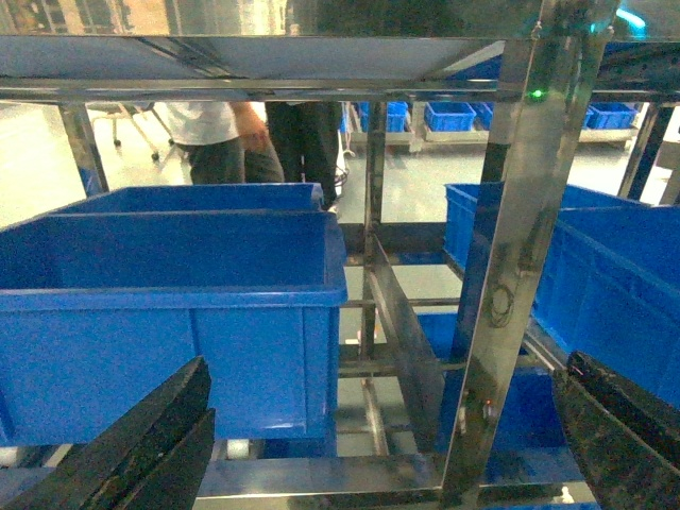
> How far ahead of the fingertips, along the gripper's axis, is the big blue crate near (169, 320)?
The big blue crate near (169, 320): 23.1 centimetres.
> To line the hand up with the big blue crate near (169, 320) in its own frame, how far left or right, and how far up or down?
Move the gripper 16.9 centimetres to the left and 16.7 centimetres down.
